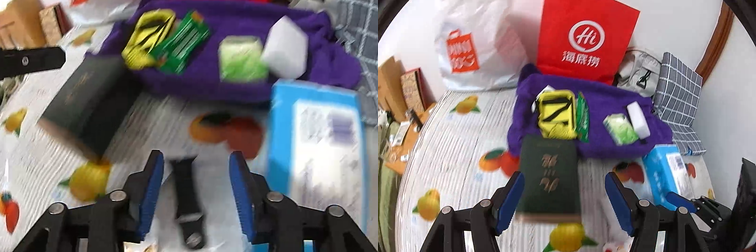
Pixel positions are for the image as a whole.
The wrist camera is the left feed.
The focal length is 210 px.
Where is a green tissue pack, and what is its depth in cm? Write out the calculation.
Location: (242, 62)
Edges: (219, 60), (261, 58)
Size in pixels = sqrt((261 - 219)^2 + (60 - 58)^2) = 42 px
Actual size: about 5.5 cm
Depth = focal length * actual size / size in pixels = 210 * 5.5 / 42 = 27.5 cm
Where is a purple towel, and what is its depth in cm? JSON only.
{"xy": [329, 62], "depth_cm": 22.5}
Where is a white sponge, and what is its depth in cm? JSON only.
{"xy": [286, 52], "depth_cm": 23.1}
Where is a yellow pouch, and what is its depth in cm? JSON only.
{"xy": [148, 38], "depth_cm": 30.6}
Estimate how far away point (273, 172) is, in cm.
13.8
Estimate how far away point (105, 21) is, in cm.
42.7
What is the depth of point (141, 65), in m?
0.277
